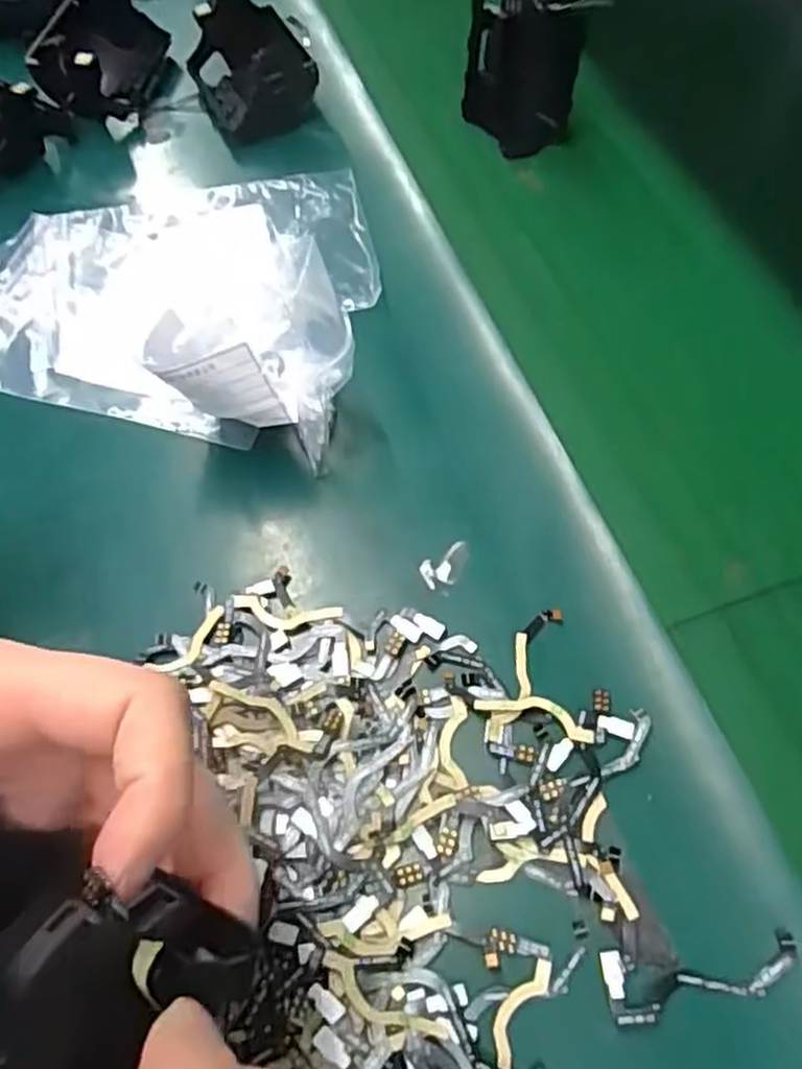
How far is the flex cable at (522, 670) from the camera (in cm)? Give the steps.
Edge pixels: (558, 610), (559, 726)
Actual span ≈ 3.7 cm
Span in pixels = sqrt((559 - 558)^2 + (726 - 610)^2) = 116 px
Focal length ≈ 780 px
Distance from the camera = focal length * actual span / span in pixels = 780 * 3.7 / 116 = 24.9 cm
